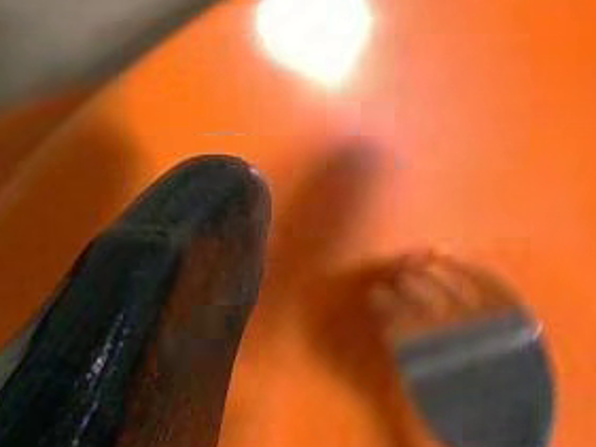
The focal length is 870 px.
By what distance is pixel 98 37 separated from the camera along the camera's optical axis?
9.94 inches

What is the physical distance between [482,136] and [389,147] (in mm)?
20

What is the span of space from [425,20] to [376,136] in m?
0.026

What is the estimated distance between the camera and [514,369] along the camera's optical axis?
0.512 ft

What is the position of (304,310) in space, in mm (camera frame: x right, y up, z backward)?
(2, -18, -184)

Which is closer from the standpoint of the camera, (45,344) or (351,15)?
(45,344)

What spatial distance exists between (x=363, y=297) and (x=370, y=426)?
2.6 cm

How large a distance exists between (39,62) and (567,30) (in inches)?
5.98

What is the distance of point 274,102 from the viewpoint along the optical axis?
0.172m

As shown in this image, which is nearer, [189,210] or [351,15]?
[189,210]

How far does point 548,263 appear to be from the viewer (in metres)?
0.185

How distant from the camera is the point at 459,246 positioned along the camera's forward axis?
18.7 cm

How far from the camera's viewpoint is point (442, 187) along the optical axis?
0.183m

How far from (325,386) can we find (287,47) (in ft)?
0.228

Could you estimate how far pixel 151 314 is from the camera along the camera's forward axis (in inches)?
2.80

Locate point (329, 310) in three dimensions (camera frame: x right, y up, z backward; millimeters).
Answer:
(7, -18, -185)

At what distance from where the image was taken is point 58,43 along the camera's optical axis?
0.254 m

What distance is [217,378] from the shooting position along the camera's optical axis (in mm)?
90

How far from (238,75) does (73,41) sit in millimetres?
101

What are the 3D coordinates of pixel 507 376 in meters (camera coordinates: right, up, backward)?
(0.038, -0.027, -0.155)
